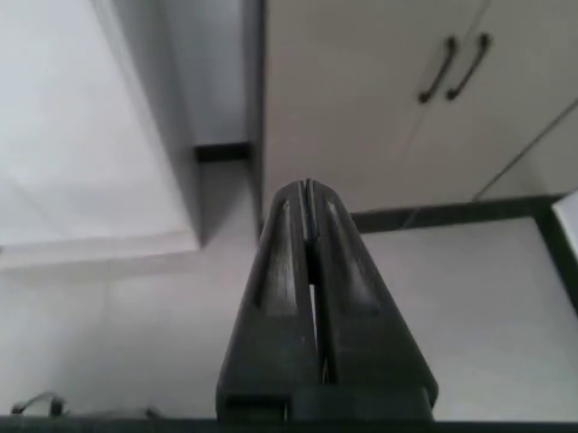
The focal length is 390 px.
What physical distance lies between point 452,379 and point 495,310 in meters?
0.244

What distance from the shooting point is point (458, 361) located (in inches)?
43.31

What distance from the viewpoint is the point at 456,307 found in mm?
1152

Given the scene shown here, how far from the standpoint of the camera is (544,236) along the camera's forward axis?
1.255 metres

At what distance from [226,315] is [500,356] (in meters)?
0.775

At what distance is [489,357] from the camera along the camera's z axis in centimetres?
111.7

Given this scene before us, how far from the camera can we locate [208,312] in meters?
1.026

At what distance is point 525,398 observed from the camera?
43.34 inches

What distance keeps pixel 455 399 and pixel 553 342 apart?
0.353 meters

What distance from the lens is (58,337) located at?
974 mm

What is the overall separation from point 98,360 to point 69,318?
0.430 feet

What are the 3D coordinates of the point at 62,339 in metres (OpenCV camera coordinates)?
(-0.576, 0.313, 0.974)

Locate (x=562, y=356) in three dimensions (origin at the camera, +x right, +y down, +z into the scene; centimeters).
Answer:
(78.3, 40.3, 114.9)

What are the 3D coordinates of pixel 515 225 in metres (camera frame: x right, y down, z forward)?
(0.710, 0.028, 1.256)

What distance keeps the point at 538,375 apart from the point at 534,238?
1.328 ft

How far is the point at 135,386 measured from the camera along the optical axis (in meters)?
0.969

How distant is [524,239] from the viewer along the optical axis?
1.245 meters

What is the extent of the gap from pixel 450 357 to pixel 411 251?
0.310 m
